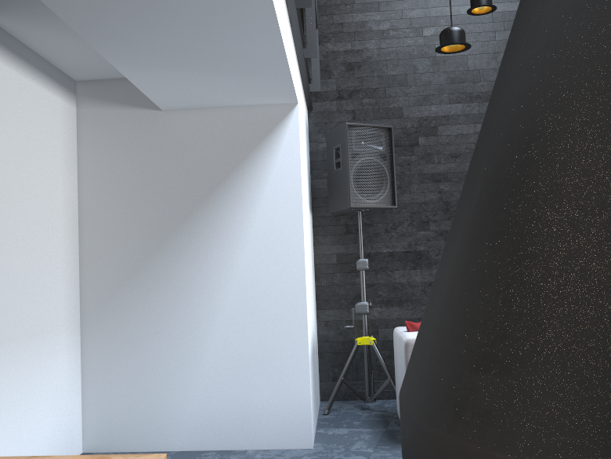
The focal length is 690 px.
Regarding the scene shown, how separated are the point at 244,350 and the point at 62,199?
1514mm

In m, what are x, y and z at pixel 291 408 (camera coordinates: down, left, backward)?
(1.15, 0.09, -4.48)

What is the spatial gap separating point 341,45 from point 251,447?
142 inches

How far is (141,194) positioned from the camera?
4615 mm

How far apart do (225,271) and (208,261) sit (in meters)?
0.13

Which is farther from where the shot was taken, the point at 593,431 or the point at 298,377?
the point at 298,377

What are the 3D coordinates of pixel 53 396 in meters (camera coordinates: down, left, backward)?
(1.00, 1.51, -4.11)

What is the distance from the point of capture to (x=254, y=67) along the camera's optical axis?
3753 mm

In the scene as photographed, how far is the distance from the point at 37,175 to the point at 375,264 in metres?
3.10

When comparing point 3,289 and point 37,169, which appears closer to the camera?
point 3,289

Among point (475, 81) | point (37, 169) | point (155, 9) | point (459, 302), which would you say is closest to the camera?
point (459, 302)

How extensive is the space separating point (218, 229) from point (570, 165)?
3.92 meters

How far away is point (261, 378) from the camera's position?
451 cm

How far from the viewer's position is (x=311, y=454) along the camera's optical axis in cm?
432

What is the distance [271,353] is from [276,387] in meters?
0.22

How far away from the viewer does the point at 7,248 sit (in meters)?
3.60

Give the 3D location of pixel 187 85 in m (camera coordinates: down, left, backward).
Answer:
(-0.84, 0.70, -4.06)

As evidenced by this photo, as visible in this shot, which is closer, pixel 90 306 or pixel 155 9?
pixel 155 9

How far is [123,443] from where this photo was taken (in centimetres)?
452

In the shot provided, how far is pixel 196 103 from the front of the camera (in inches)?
177

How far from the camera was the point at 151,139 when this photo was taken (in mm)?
4632

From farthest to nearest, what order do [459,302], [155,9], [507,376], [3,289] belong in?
1. [3,289]
2. [155,9]
3. [459,302]
4. [507,376]

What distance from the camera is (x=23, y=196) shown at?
3812mm
